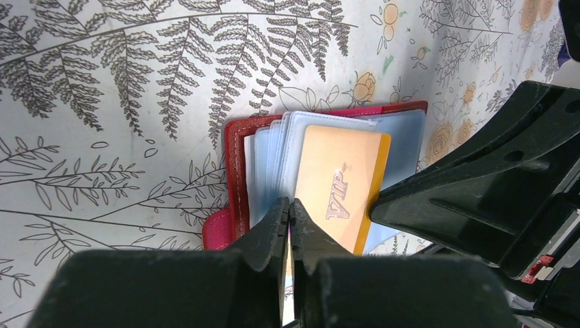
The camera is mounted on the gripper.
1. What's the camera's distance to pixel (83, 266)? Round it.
Somewhere near 3 cm.
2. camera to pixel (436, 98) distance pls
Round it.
Its depth is about 22 cm.
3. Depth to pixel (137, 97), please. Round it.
10 cm, roughly.
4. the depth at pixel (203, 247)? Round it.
Its depth is about 14 cm.
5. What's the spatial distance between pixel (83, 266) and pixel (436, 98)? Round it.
Looks like 24 cm.
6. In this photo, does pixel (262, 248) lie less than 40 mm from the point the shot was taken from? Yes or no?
No
